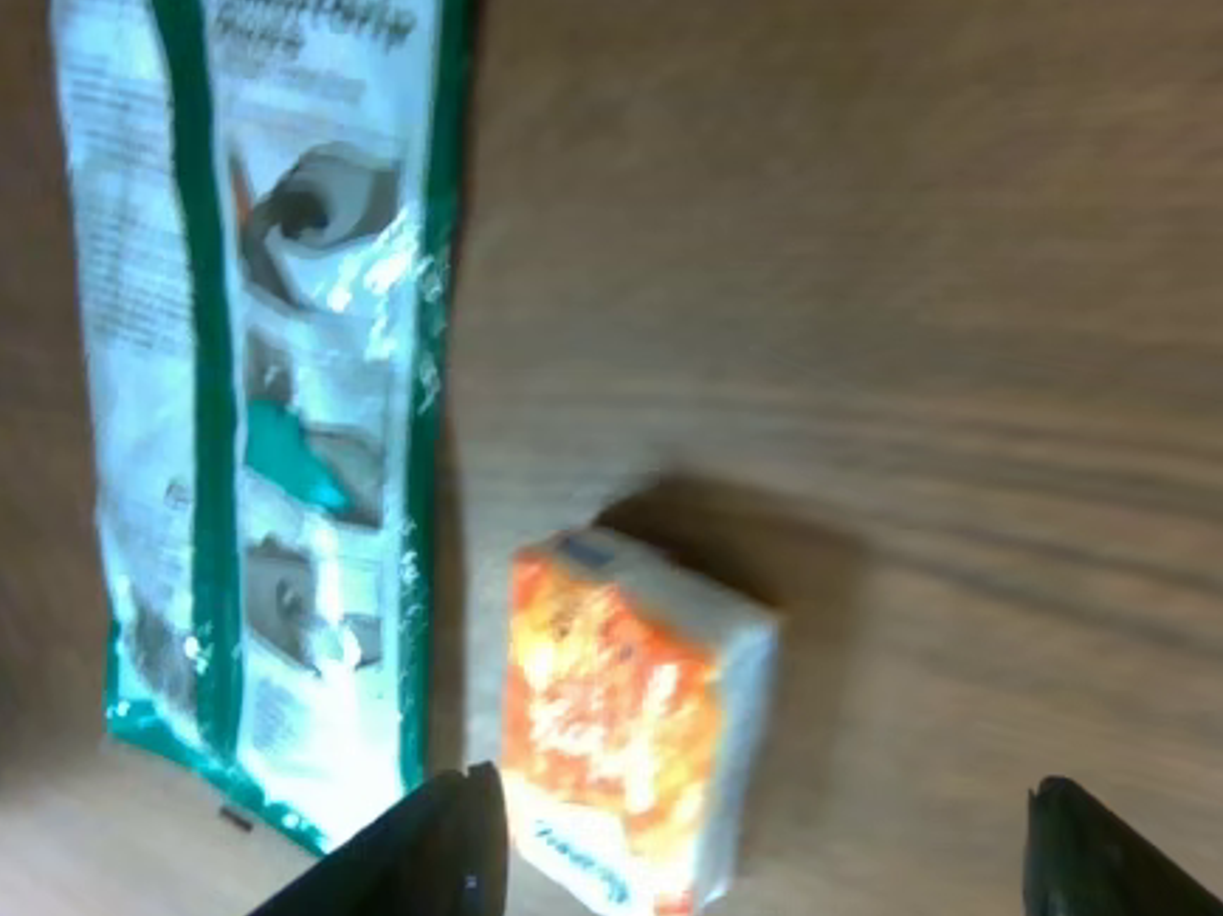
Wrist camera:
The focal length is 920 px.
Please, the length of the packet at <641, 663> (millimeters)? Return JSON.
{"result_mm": 78}

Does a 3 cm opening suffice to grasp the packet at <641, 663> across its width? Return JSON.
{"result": false}

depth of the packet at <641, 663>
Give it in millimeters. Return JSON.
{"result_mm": 169}

